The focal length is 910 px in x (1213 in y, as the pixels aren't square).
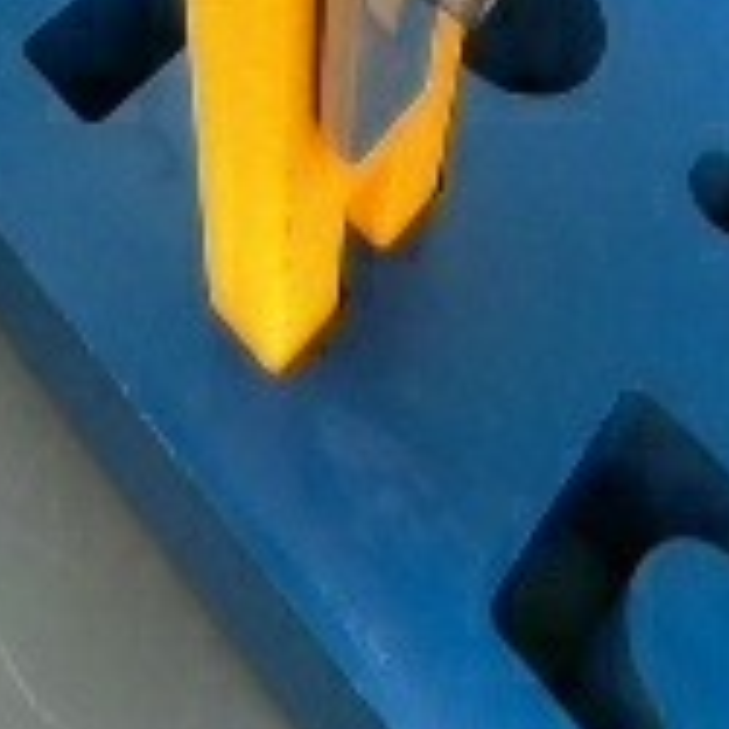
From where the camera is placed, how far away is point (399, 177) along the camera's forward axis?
7.25 inches

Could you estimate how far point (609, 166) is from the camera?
0.692ft

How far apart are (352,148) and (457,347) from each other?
53 mm

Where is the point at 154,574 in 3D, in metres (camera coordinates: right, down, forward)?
(-0.049, 0.036, 0.213)

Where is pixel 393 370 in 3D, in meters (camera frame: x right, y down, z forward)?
(0.005, 0.001, 0.184)

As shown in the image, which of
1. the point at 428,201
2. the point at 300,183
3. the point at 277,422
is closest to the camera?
the point at 300,183

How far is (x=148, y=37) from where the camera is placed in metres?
0.24

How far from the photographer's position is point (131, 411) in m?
0.18

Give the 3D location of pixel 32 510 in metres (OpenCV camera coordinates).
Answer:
(-0.079, 0.026, 0.215)

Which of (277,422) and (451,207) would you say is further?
(451,207)

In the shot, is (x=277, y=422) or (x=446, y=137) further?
(x=446, y=137)

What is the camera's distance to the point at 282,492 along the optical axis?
0.17 metres

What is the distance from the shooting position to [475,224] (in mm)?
200

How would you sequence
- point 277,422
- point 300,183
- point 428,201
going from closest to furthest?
point 300,183 < point 277,422 < point 428,201

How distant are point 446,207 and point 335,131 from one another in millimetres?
62

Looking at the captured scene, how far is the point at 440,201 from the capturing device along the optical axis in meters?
0.20

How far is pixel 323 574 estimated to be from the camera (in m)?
0.17

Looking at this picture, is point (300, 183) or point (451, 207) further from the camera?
point (451, 207)

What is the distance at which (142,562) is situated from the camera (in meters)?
0.21

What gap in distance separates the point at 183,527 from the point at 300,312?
4.3 centimetres

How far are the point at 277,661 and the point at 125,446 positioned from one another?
0.151ft

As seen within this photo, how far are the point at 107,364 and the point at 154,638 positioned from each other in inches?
2.17

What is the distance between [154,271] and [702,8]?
14.9 centimetres
